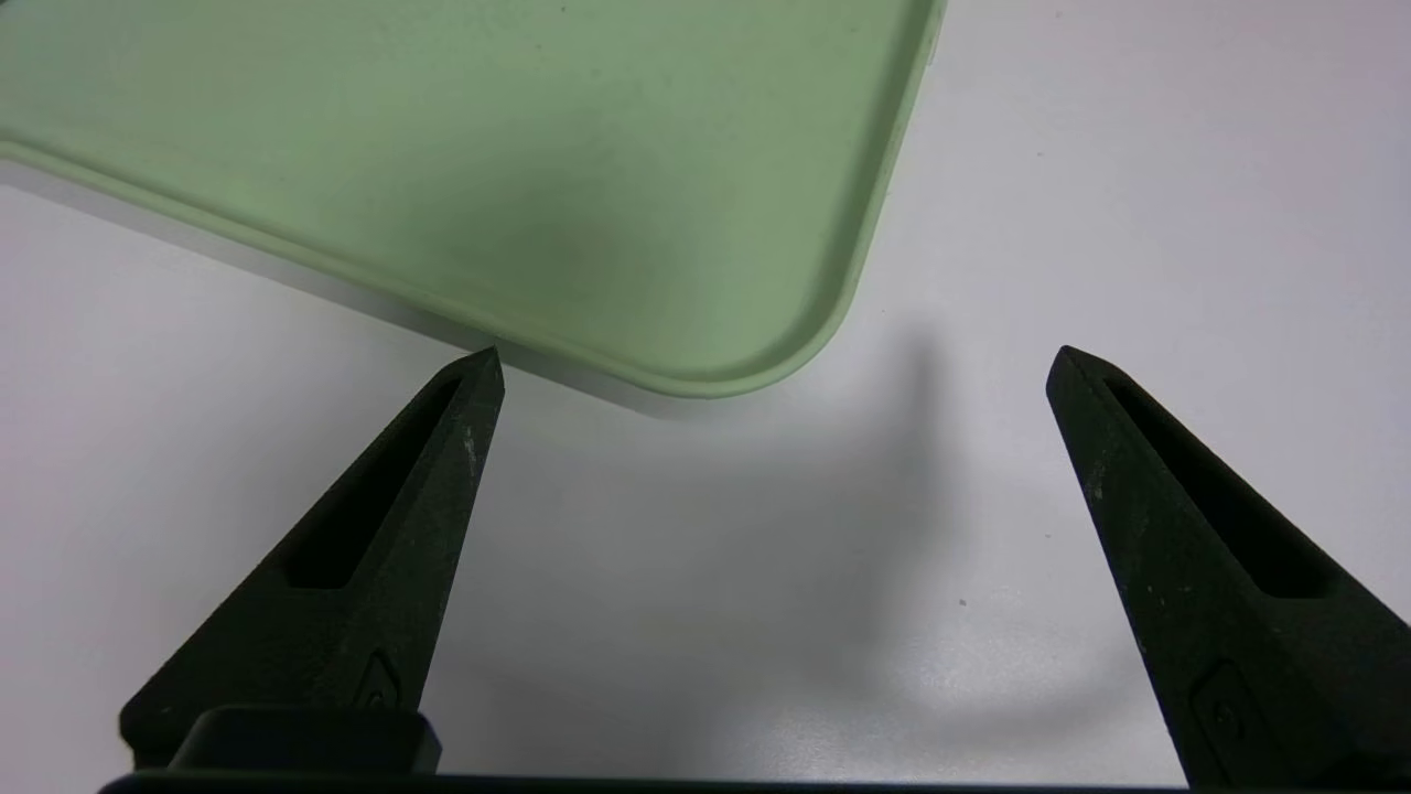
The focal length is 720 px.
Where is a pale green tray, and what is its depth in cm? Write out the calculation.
Position in the image: (585, 169)
Opposite edges: (122, 197), (881, 197)
Apparent size = 881 - 122 = 759 px
Real size ~ 16.6 cm
Depth = focal length * real size / apparent size = 720 * 16.6 / 759 = 15.7 cm
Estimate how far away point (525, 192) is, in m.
0.166
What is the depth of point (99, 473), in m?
0.147
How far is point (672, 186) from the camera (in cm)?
16.9
